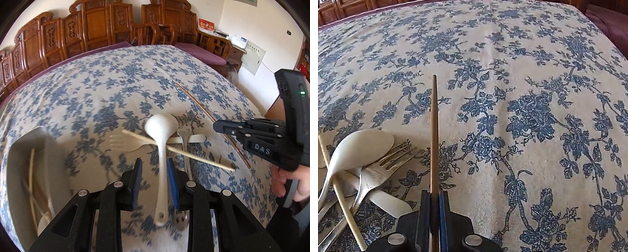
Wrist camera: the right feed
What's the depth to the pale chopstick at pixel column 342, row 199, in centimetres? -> 13.6 centimetres from the camera.
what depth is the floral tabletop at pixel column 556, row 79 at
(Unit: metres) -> Somewhere near 0.240 metres.
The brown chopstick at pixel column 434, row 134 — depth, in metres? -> 0.147 metres from the camera.
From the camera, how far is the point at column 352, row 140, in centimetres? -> Approximately 15.4 centimetres.
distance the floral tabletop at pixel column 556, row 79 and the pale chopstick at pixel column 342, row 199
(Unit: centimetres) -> Best guess: 25.5 centimetres.
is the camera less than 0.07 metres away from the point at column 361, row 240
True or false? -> False.
